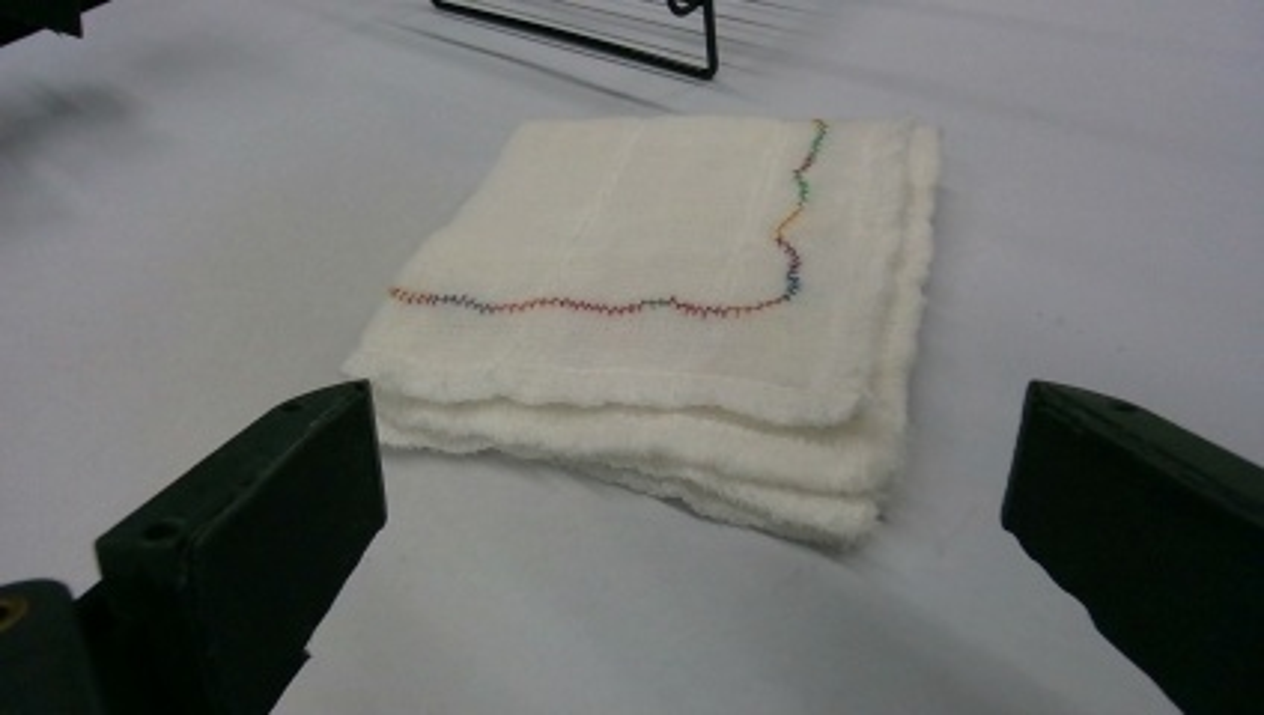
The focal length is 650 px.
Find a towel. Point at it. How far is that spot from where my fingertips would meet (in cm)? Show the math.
Where the fingertips would meet: pixel (682, 394), depth ≈ 11.2 cm
Towel: pixel (642, 329), depth ≈ 17.0 cm
Forward = object depth - fingertip depth = 17.0 - 11.2 = 5.8 cm
Right of the fingertips ≈ -0.6 cm
Down from the fingertips ≈ -1.4 cm
Distance = √(forward² + right² + down²) = √(5.8² + (-0.6)² + (-1.4)²) = 6.0 cm
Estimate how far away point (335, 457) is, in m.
0.081
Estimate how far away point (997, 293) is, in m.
0.179
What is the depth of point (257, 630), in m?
0.065
